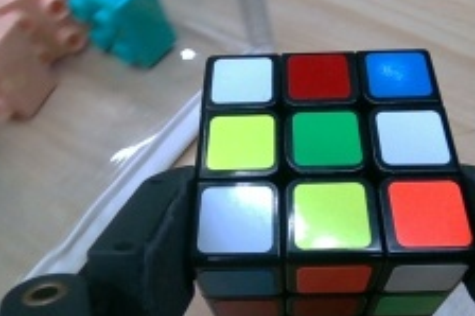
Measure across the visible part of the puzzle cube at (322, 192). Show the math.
Physical size ≈ 4.9 cm
Edges: (198, 192), (463, 192)
Apparent size = 463 - 198 = 265 px
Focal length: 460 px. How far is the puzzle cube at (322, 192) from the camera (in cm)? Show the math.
Distance from the camera = focal length · physical size / apparent size = 460 · 4.9 / 265 = 8.5 cm
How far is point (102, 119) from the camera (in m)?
0.18
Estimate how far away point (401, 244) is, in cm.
7.8
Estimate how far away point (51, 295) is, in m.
0.07
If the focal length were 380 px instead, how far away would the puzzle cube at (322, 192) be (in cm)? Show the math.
Distance from the camera = focal length · physical size / apparent size = 380 · 4.9 / 265 = 7.0 cm
